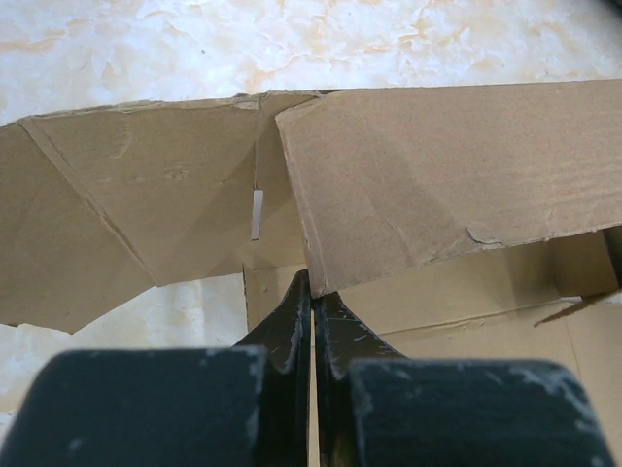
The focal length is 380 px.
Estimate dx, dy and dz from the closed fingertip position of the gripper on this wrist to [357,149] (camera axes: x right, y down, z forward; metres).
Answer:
(0.013, -0.049, -0.016)

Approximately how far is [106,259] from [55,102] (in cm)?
15.9

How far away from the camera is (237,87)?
30.3 cm

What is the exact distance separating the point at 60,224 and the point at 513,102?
185mm

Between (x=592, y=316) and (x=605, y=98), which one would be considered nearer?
(x=605, y=98)

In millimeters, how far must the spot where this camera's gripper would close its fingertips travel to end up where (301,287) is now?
22

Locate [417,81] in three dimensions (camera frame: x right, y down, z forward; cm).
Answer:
(9.1, -13.8, 34.0)

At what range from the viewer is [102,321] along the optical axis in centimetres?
24.9

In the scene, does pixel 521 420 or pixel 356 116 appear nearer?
pixel 521 420

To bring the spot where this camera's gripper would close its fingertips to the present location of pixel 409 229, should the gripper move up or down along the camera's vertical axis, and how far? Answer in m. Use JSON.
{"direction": "up", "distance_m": 0.021}

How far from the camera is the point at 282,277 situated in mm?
278

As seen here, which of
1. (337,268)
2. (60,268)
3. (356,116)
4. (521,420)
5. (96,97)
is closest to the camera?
(521,420)

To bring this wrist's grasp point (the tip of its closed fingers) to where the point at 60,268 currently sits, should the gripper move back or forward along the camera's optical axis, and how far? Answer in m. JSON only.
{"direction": "forward", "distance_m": 0.024}

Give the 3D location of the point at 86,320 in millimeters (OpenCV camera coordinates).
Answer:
(-146, 55, 240)

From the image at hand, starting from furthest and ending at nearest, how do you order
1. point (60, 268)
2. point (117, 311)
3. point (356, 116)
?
point (117, 311)
point (60, 268)
point (356, 116)

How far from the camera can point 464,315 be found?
0.966ft

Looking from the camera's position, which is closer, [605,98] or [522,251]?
[605,98]

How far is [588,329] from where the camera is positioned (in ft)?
1.026

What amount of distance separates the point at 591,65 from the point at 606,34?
49 mm

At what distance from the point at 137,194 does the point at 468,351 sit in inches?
10.02

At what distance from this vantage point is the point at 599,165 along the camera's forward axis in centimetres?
13.7

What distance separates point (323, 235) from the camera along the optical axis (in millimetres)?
120

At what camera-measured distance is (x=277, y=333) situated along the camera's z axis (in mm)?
89

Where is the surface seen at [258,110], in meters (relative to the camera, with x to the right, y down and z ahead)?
(-0.021, -0.044, 0.134)

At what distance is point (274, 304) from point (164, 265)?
0.083m

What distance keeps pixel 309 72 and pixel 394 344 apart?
0.756 feet

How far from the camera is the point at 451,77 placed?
0.349 m
